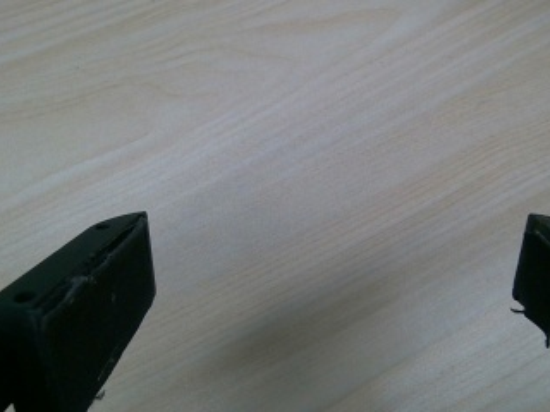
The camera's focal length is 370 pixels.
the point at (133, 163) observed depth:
15.8 cm
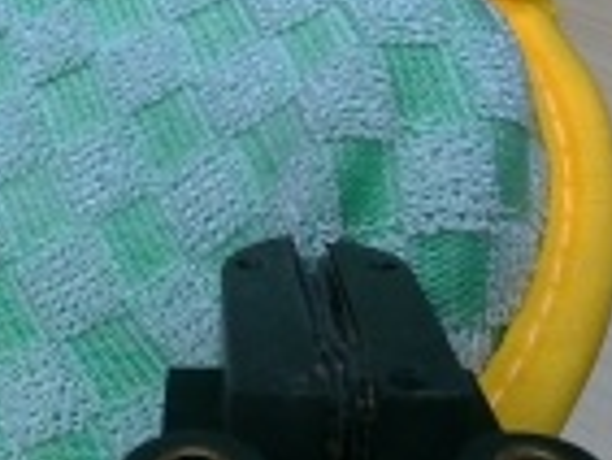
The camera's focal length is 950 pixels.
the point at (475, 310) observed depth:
12.0 cm
